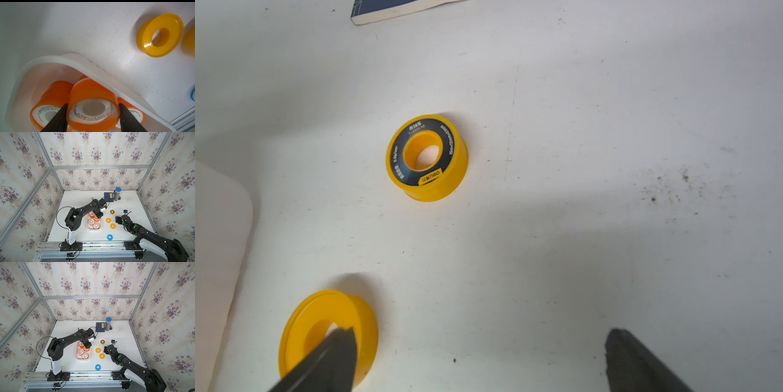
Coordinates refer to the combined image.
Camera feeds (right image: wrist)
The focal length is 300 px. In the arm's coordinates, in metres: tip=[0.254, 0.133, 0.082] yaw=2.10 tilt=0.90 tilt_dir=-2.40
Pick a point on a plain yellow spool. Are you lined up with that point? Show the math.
Plain yellow spool: at (303, 320)
Where the gripper would land if it went straight down: (511, 333)
Error right in the image ≈ -0.127 m
Error up in the image ≈ 0.005 m
Image right, in the arm's axes = (cos(yaw), sin(yaw)) = (cos(2.10), sin(2.10)) = (-0.505, 0.863)
Image up, in the arm's axes = (-sin(yaw), cos(yaw)) = (-0.863, -0.505)
Move = error right · image right + error up · image up = -0.127 · (-0.505, 0.863) + 0.005 · (-0.863, -0.505) = (0.060, -0.112) m
New position = tip + move = (0.254, 0.133) + (0.060, -0.112) = (0.314, 0.021) m
Distance to move = √(0.060² + (-0.112)²) = 0.127 m
Lined up (within 0.02 m)? 0.127 ≥ 0.02, so no
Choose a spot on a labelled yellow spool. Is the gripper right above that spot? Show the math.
Labelled yellow spool: at (426, 157)
Where the gripper would land if it went straight down: (511, 333)
Error right in the image ≈ -0.056 m
Error up in the image ≈ 0.107 m
Image right, in the arm's axes = (cos(yaw), sin(yaw)) = (cos(2.10), sin(2.10)) = (-0.505, 0.863)
Image up, in the arm's axes = (-sin(yaw), cos(yaw)) = (-0.863, -0.505)
Move = error right · image right + error up · image up = -0.056 · (-0.505, 0.863) + 0.107 · (-0.863, -0.505) = (-0.064, -0.102) m
New position = tip + move = (0.254, 0.133) + (-0.064, -0.102) = (0.190, 0.031) m
Distance to move = √((-0.064)² + (-0.102)²) = 0.120 m
Lined up (within 0.02 m)? 0.120 ≥ 0.02, so no
